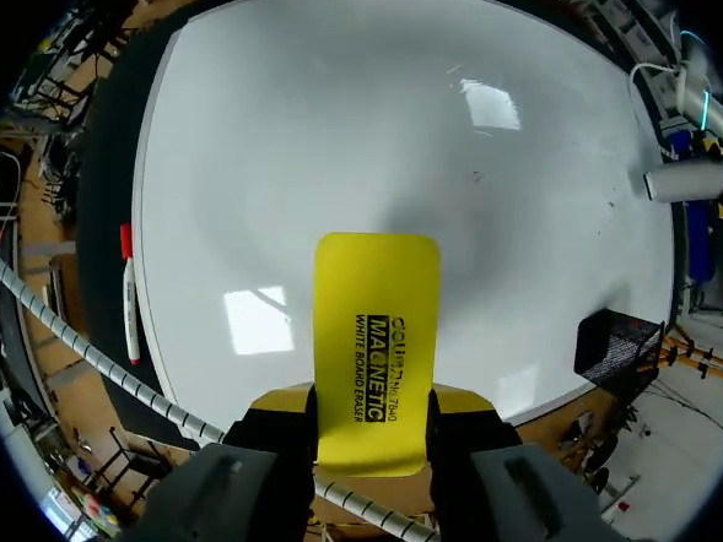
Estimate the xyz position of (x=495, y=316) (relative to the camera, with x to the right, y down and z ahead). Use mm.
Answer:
(122, 42, 212)

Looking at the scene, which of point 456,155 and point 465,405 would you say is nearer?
point 465,405

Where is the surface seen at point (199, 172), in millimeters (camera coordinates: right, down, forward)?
(-149, -91, 191)

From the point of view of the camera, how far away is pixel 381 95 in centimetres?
19.3

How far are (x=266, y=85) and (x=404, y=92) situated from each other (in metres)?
0.130

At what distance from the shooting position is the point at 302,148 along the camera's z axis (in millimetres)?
194

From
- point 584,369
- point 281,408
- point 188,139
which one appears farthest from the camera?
point 584,369

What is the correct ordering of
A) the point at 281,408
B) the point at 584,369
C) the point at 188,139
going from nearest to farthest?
the point at 281,408
the point at 188,139
the point at 584,369

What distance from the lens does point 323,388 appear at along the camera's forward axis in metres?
0.088

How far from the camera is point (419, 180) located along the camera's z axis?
7.88 inches

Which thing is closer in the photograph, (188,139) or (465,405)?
(465,405)

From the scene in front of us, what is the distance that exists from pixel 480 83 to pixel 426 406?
284mm

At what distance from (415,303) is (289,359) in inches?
6.20

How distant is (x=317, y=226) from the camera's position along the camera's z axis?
200 millimetres

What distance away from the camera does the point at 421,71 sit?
191 mm

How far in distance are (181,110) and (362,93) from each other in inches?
7.60

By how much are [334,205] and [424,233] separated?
0.246 feet

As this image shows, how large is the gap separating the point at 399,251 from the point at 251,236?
5.97 inches

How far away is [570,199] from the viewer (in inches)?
8.11

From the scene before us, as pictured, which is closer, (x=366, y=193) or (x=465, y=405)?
(x=465, y=405)

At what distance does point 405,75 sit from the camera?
0.628ft

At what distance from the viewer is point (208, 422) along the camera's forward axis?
0.210 meters

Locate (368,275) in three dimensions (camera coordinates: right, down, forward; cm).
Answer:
(0.3, 0.1, 9.0)
